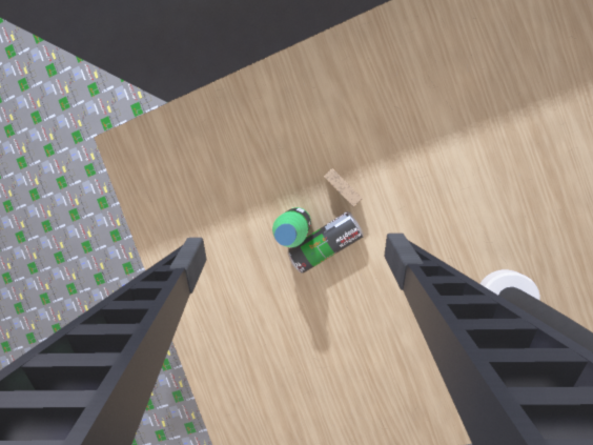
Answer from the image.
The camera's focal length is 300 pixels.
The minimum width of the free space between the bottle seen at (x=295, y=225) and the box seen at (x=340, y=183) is 2.6 inches.
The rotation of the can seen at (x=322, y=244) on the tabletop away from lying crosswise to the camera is 33°.
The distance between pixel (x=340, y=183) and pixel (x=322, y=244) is 4.3 inches.
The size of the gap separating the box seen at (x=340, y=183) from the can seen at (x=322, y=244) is 0.5 inches.
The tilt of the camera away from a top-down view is 9°.
